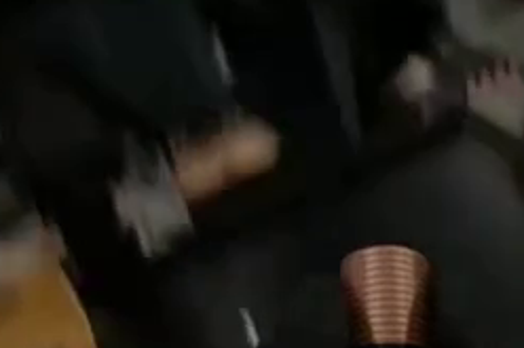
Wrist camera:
Input: Quick check: width of the copper-topped battery? Report lengths in centimeters. Use a full sentence.
Output: To grasp the copper-topped battery, the gripper must open about 1.1 centimetres.
Input: how far away is the copper-topped battery from the camera in this shot
Report lengths in centimeters. Use a full sentence.
Output: The distance from the camera to the copper-topped battery is 9.7 centimetres.
